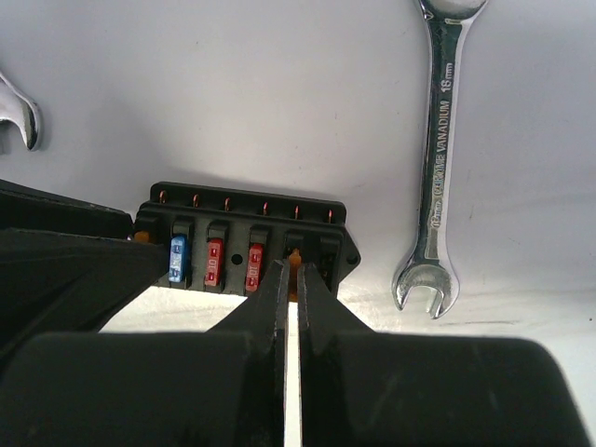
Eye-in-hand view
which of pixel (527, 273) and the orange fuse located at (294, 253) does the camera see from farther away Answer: Pixel (527, 273) is the more distant one.
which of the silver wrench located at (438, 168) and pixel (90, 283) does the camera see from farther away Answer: The silver wrench located at (438, 168) is the more distant one.
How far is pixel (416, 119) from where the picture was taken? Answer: Estimated at 17 cm.
